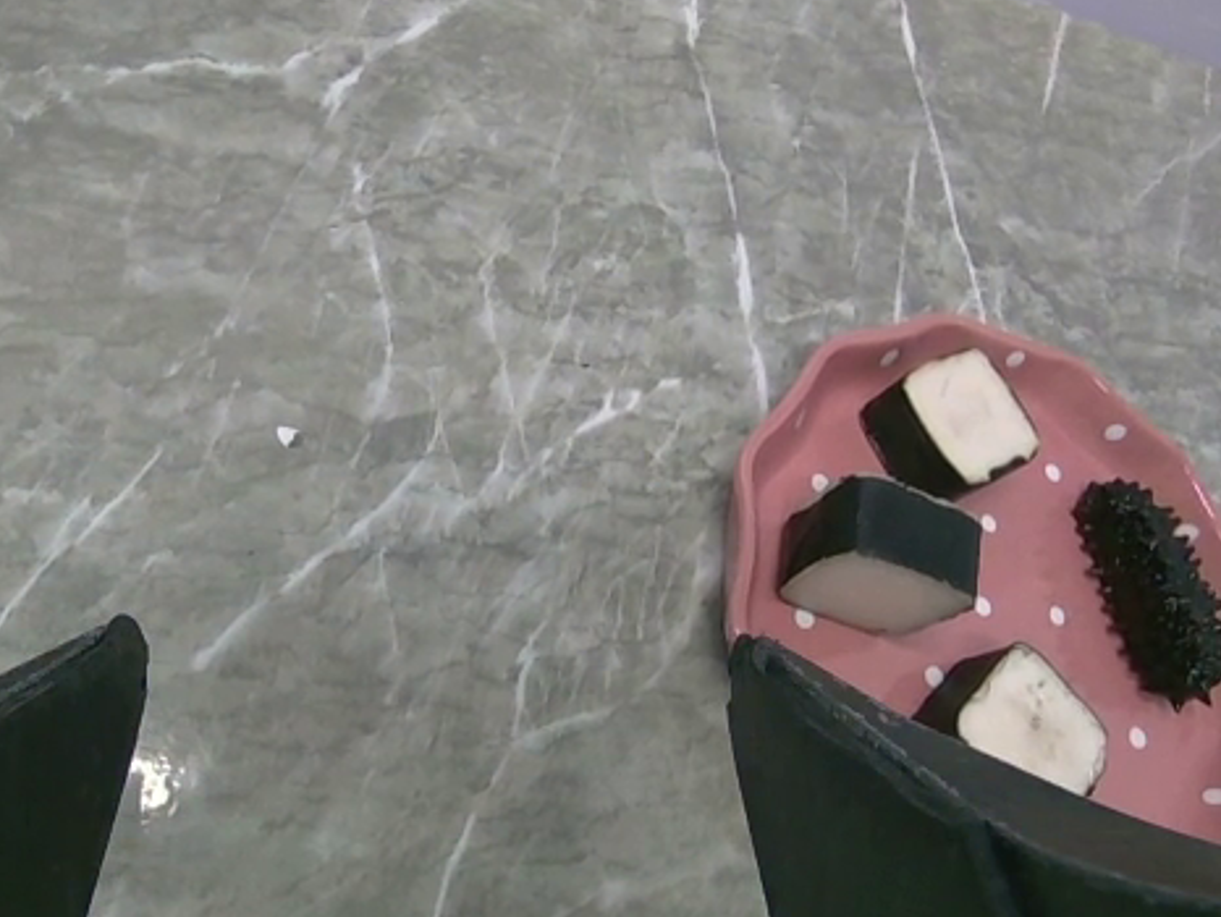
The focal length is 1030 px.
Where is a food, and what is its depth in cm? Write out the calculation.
Position in the image: (881, 556)
Edge pixels: (786, 524), (976, 590)
Span in pixels = sqrt((976 - 786)^2 + (590 - 524)^2) = 201 px
True span ≈ 5.2 cm
Depth = focal length * true span / span in pixels = 1030 * 5.2 / 201 = 26.6 cm
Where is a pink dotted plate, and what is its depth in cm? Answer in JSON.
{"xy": [1196, 771], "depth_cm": 31.7}
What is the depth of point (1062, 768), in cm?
27.4
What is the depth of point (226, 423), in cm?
27.2
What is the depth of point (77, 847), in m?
0.127
